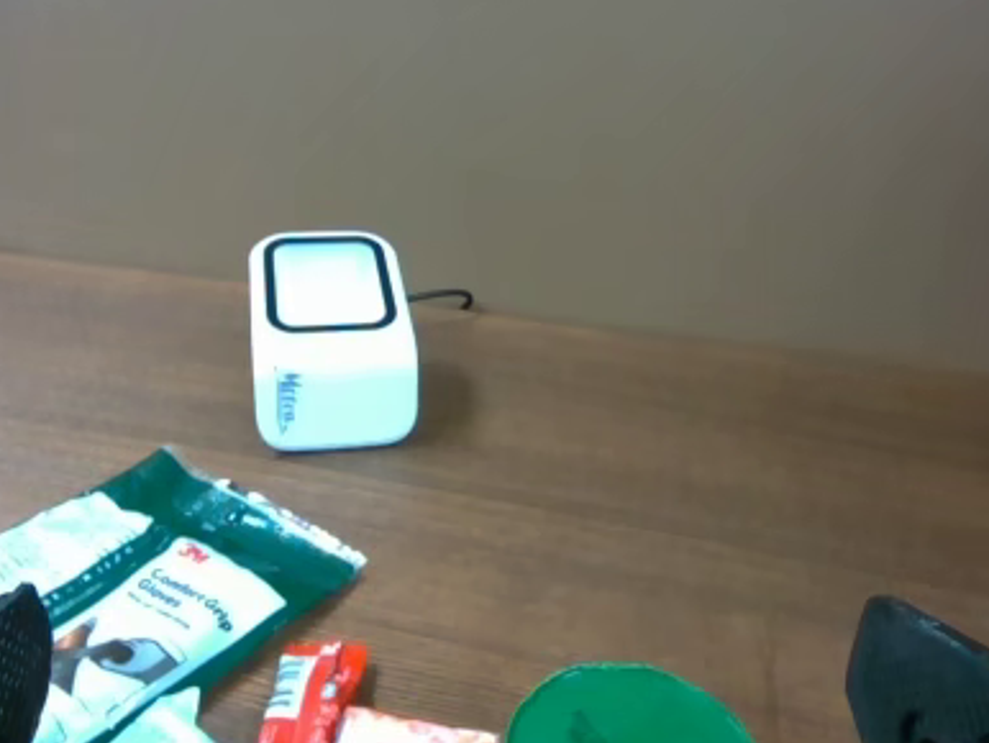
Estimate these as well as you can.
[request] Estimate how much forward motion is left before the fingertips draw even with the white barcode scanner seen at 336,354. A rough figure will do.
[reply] 33cm
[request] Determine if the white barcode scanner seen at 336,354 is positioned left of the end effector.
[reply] yes
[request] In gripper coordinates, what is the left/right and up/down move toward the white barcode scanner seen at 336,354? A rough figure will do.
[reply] left 6cm, down 12cm
